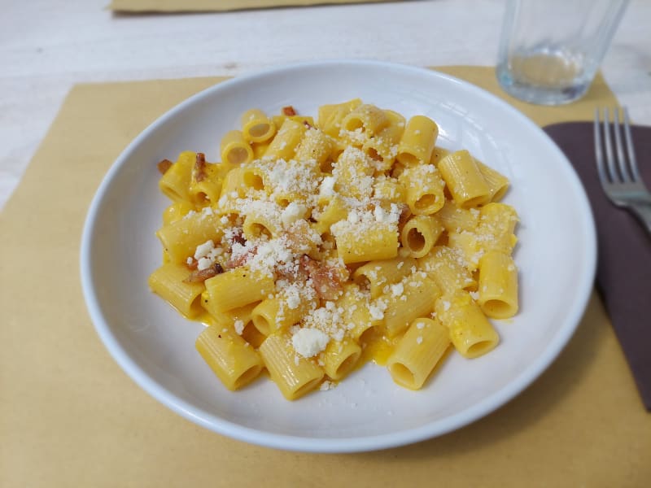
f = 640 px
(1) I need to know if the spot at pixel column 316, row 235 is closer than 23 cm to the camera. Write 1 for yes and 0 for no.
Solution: 0
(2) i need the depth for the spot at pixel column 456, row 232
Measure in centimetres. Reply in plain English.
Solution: Along the camera's viewing axis, the spot at pixel column 456, row 232 is 33.9 cm out.
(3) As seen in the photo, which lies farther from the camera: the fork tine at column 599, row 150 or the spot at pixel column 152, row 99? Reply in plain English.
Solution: Of the fork tine at column 599, row 150 and the spot at pixel column 152, row 99, the camera is farther from the spot at pixel column 152, row 99.
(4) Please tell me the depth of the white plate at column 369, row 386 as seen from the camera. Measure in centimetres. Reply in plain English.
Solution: In this image, the depth of the white plate at column 369, row 386 is roughly 29.7 cm.
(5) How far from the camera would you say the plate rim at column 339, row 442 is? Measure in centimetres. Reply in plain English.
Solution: In camera coordinates, the plate rim at column 339, row 442 has a depth of 25.7 cm.
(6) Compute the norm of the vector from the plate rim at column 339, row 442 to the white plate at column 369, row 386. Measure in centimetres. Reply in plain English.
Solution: The segment joining the plate rim at column 339, row 442 and the white plate at column 369, row 386 has a length of 4.5 cm.
